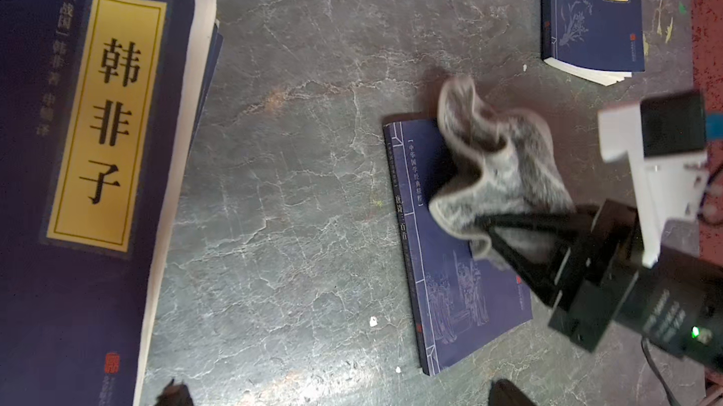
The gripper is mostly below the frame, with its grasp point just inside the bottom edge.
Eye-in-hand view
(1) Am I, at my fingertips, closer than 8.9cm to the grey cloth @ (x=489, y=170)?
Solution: No
